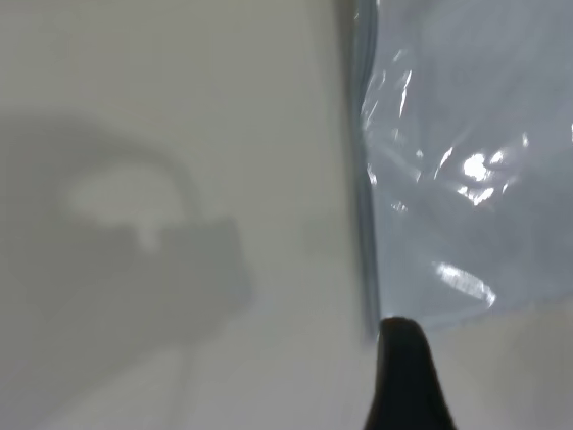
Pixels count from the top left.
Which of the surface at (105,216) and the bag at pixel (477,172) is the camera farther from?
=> The bag at pixel (477,172).
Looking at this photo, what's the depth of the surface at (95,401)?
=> 29.6cm.
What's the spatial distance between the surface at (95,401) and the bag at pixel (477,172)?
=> 24.3cm.
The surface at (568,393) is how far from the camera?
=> 40.0cm.
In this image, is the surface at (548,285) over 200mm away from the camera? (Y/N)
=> Y.
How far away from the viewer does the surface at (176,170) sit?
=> 31.0cm.
